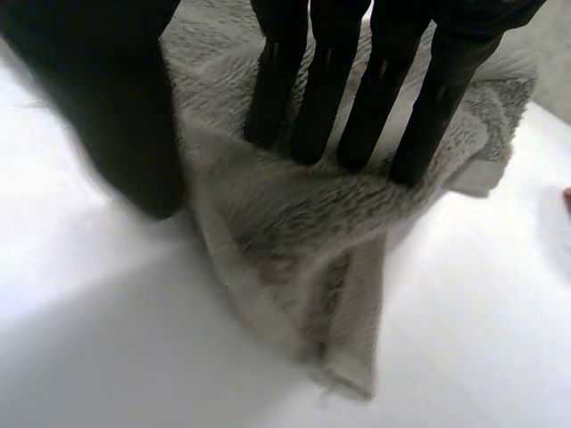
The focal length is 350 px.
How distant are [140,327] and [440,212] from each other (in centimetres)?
15.6

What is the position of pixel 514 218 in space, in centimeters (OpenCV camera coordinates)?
(14.5, 0.5, 21.7)

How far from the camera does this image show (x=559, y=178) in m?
0.296

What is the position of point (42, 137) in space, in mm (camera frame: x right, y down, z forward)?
(-98, -30, 142)

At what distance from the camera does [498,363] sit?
0.138 metres

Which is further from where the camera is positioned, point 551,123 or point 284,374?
point 551,123

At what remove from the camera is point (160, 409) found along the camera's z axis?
10.0 centimetres

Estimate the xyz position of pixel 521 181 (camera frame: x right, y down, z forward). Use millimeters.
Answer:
(180, -22, 263)

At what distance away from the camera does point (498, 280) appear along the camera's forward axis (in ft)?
0.559

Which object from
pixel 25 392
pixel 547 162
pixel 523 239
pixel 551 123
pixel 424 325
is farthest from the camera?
pixel 551 123

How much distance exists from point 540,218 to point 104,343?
26.0 cm

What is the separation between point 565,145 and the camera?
385 mm

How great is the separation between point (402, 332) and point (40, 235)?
135 millimetres

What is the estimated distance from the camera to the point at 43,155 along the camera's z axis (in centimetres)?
13.6

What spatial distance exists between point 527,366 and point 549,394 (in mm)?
11

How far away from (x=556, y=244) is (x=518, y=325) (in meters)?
0.090

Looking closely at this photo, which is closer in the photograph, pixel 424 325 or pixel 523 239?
pixel 424 325

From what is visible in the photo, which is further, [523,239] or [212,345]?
[523,239]

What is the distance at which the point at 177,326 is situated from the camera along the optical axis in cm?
11.3

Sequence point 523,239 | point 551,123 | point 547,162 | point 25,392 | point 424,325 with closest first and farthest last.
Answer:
point 25,392
point 424,325
point 523,239
point 547,162
point 551,123

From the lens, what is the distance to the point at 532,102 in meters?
0.509

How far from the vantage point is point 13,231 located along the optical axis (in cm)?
11.7

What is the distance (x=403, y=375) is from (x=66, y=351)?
109 millimetres
